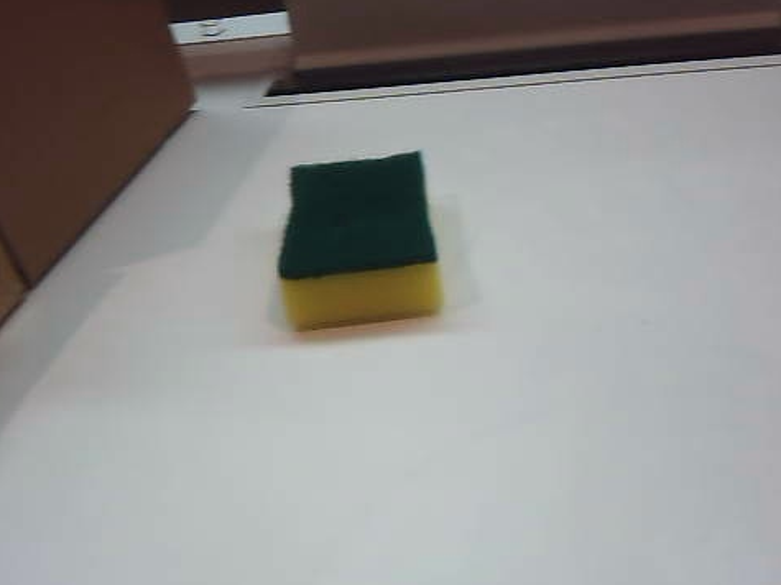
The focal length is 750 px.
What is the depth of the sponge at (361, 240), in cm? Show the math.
Actual span ≈ 6.7 cm
Edge pixels: (282, 250), (432, 232)
Span in pixels = √((432 - 282)² + (250 - 232)²) = 151 px
Depth = focal length · actual span / span in pixels = 750 · 6.7 / 151 = 33.3 cm
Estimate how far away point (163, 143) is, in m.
0.520
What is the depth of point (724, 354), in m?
0.285
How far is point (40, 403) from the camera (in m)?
0.323
